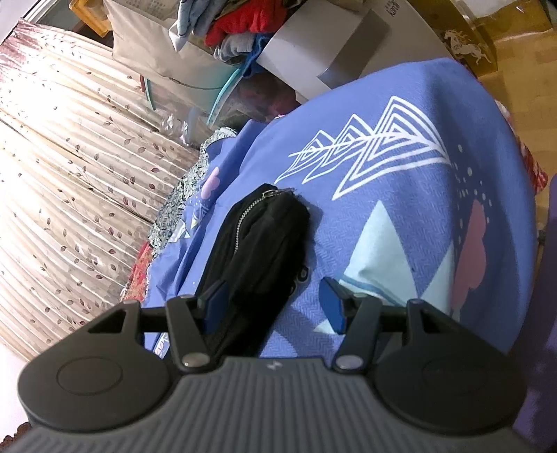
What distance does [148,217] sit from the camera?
1380 millimetres

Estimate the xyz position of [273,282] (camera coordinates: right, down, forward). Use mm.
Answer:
(0, 39, 177)

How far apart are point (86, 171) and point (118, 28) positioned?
3.285 feet

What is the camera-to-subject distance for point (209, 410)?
4.1 centimetres

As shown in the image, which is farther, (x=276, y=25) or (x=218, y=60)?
(x=218, y=60)

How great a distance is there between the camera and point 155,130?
132.4 centimetres

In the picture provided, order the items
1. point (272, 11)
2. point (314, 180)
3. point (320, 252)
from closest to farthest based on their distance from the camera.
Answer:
point (320, 252) < point (314, 180) < point (272, 11)

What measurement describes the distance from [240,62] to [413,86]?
435mm

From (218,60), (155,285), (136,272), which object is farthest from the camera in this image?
(136,272)

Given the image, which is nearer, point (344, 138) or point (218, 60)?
point (344, 138)

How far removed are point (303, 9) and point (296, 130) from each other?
0.23 metres

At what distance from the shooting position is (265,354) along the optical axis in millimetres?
164

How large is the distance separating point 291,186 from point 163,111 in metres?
1.29

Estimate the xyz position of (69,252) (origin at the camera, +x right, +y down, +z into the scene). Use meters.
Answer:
(-1.218, 0.163, 1.198)

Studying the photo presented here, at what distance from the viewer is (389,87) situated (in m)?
0.20

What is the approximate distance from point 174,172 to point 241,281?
4.556 feet

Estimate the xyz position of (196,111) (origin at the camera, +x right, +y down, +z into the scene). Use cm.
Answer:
(-26.1, -38.6, 80.5)

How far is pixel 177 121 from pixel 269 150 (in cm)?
112.6

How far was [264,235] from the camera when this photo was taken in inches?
7.43

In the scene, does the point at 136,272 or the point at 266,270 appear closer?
the point at 266,270

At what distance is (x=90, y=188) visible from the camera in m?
1.23

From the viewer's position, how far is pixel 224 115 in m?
0.69

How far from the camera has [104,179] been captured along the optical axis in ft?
4.11
